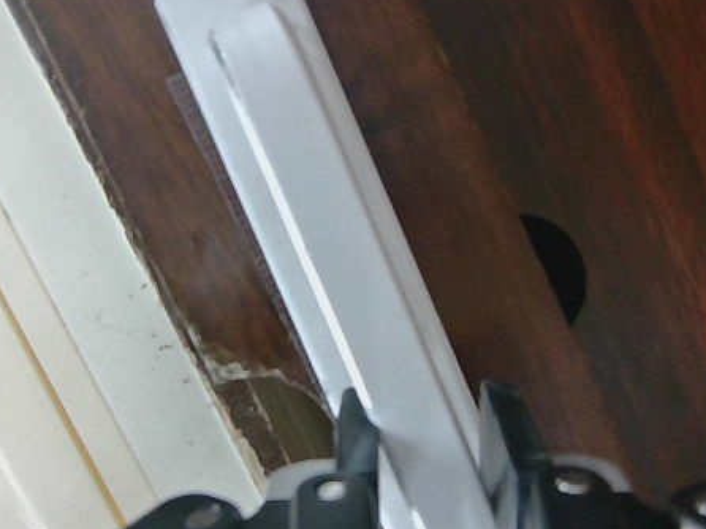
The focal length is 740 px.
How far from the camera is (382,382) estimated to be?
13.3 centimetres

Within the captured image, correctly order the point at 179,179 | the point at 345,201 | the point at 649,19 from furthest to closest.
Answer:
the point at 649,19
the point at 179,179
the point at 345,201

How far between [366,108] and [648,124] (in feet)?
0.313

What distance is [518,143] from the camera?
8.15 inches

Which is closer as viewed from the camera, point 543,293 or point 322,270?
point 322,270

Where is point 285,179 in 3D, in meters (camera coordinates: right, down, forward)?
(-0.012, -0.015, 0.131)

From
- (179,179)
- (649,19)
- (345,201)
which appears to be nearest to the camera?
(345,201)

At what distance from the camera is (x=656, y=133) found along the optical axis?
0.208 metres

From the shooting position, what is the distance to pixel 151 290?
0.692 ft

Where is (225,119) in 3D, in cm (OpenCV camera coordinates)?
(-2.5, -2.8, 14.4)

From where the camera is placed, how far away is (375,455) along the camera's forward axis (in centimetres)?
12.3

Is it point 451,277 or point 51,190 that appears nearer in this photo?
point 451,277

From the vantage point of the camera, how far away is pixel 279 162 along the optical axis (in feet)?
0.429

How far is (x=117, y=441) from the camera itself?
0.705ft

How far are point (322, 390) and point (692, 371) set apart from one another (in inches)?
4.62

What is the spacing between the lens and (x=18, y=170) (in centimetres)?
20.6

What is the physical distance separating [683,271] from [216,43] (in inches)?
5.88

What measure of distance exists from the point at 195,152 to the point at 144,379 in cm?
8.4

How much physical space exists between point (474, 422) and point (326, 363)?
31 mm

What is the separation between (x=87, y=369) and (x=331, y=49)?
0.384 feet

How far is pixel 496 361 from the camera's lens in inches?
6.59

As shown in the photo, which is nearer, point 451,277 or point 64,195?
point 451,277

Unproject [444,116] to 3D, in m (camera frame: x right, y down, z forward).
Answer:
(0.020, -0.033, 0.161)
